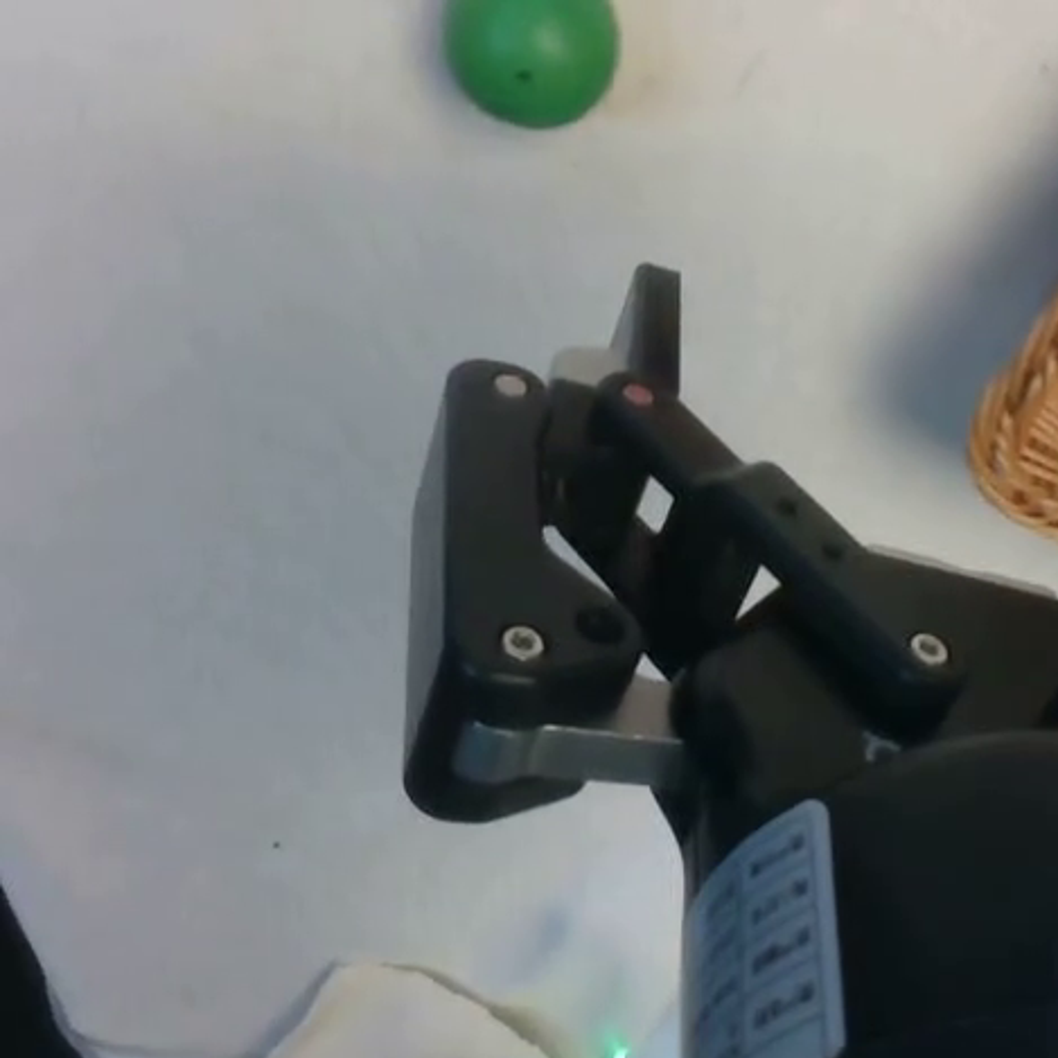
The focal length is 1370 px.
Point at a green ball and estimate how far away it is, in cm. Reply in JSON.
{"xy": [533, 62], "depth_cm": 33.6}
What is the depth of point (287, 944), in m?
0.637
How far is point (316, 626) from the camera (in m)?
0.509
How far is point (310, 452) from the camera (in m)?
0.459
